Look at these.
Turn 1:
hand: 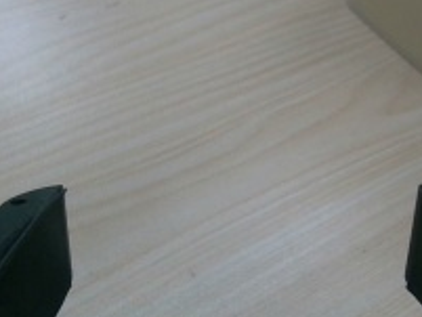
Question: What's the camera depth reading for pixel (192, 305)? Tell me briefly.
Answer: Approximately 17.6 centimeters.

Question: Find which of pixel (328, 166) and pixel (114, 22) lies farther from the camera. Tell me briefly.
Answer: The more distant is pixel (114, 22).

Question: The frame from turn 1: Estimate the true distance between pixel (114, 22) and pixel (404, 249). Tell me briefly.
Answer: Roughly 20.6 centimeters.

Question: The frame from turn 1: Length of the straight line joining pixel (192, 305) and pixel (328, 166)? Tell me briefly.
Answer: The distance is about 9.8 centimeters.

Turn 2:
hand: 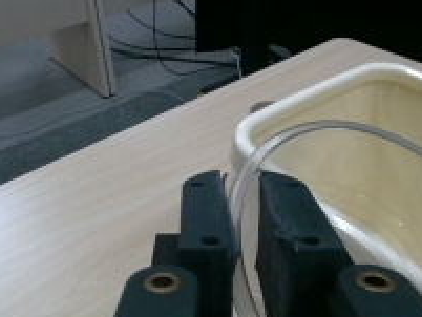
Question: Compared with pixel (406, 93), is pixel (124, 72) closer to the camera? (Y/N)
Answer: N.

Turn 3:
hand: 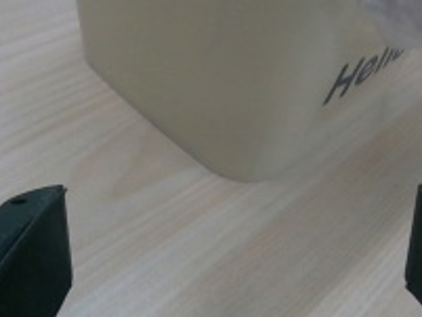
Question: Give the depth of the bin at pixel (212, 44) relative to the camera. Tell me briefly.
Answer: Estimated at 16.9 centimeters.

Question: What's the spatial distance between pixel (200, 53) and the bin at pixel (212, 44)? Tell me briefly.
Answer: Somewhere around 0.8 centimeters.

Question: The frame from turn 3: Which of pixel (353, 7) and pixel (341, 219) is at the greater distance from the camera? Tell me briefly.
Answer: Pixel (341, 219) is further away.

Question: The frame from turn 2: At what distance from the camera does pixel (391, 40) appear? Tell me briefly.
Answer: Pixel (391, 40) sits about 125.4 centimeters away.

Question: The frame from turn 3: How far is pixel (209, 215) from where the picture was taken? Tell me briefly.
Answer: The camera is 19.5 centimeters from pixel (209, 215).

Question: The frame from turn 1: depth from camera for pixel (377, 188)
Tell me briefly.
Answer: Around 21.9 centimeters.

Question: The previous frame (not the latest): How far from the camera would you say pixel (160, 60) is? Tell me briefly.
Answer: The depth is 211.1 centimeters.

